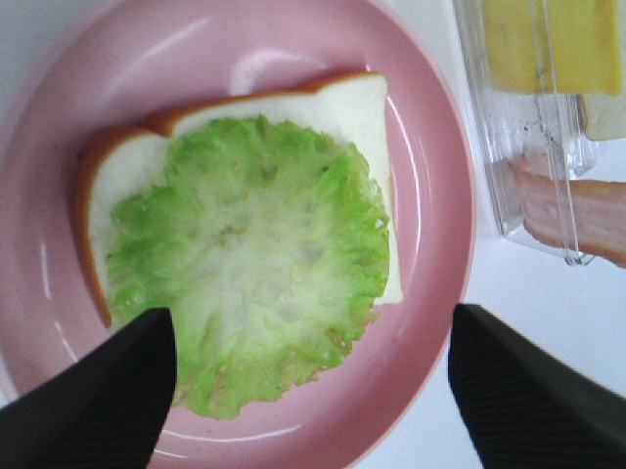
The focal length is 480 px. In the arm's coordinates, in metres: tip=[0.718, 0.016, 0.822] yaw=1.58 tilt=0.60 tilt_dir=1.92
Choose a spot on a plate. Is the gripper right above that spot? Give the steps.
Plate: at (140, 58)
Spot straight below the gripper: (209, 272)
Gap right in the picture ≈ -0.016 m
Gap up in the picture ≈ 0.074 m
Picture right, in the arm's axes = (cos(yaw), sin(yaw)) = (cos(1.58), sin(1.58)) = (-0.009, 1.000)
Picture up, in the arm's axes = (-sin(yaw), cos(yaw)) = (-1.000, -0.009)
Move = gap right × picture right + gap up × picture up = -0.016 × (-0.009, 1.000) + 0.074 × (-1.000, -0.009) = (-0.074, -0.017) m
Target = tip + move = (0.718, 0.016) + (-0.074, -0.017) = (0.644, -0.001) m
Length of the move = √((-0.074)² + (-0.017)²) = 0.076 m
Lined up (within 0.02 m)? 0.076 ≥ 0.02, so no
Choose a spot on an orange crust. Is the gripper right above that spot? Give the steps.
Orange crust: at (161, 122)
Spot straight below the gripper: (209, 272)
Gap right in the picture ≈ -0.012 m
Gap up in the picture ≈ 0.053 m
Picture right, in the arm's axes = (cos(yaw), sin(yaw)) = (cos(1.58), sin(1.58)) = (-0.009, 1.000)
Picture up, in the arm's axes = (-sin(yaw), cos(yaw)) = (-1.000, -0.009)
Move = gap right × picture right + gap up × picture up = -0.012 × (-0.009, 1.000) + 0.053 × (-1.000, -0.009) = (-0.053, -0.012) m
Target = tip + move = (0.718, 0.016) + (-0.053, -0.012) = (0.665, 0.004) m
Length of the move = √((-0.053)² + (-0.012)²) = 0.054 m
Lined up (within 0.02 m)? 0.054 ≥ 0.02, so no
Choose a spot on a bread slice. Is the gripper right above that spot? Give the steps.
Bread slice: at (122, 163)
Spot straight below the gripper: (209, 272)
Gap right in the picture ≈ -0.027 m
Gap up in the picture ≈ 0.039 m
Picture right, in the arm's axes = (cos(yaw), sin(yaw)) = (cos(1.58), sin(1.58)) = (-0.009, 1.000)
Picture up, in the arm's axes = (-sin(yaw), cos(yaw)) = (-1.000, -0.009)
Move = gap right × picture right + gap up × picture up = -0.027 × (-0.009, 1.000) + 0.039 × (-1.000, -0.009) = (-0.039, -0.027) m
Target = tip + move = (0.718, 0.016) + (-0.039, -0.027) = (0.679, -0.011) m
Length of the move = √((-0.039)² + (-0.027)²) = 0.047 m
Lined up (within 0.02 m)? 0.047 ≥ 0.02, so no
